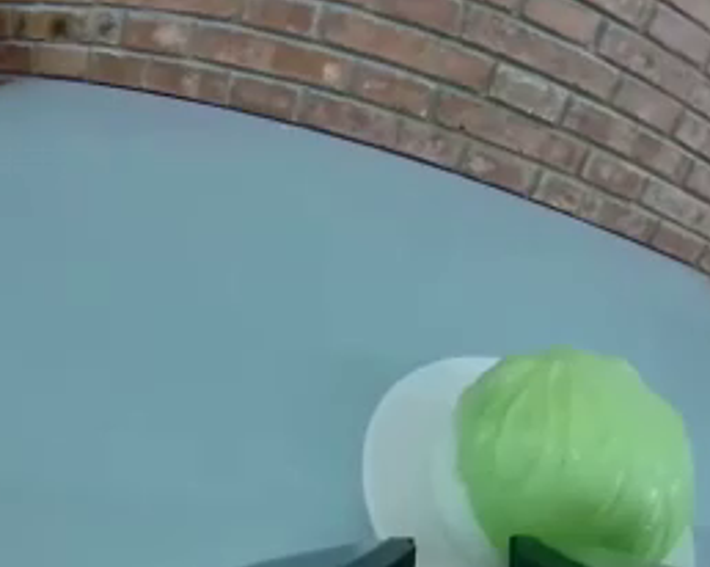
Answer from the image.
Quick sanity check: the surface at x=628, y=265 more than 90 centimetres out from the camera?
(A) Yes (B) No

(B)

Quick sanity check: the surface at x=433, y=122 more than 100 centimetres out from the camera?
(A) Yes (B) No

(B)

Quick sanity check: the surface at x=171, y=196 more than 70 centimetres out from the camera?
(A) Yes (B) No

(B)

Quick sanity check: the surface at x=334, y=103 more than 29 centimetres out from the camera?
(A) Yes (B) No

(A)

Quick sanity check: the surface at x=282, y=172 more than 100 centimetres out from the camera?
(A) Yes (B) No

(B)

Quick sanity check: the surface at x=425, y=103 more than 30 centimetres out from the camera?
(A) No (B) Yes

(B)

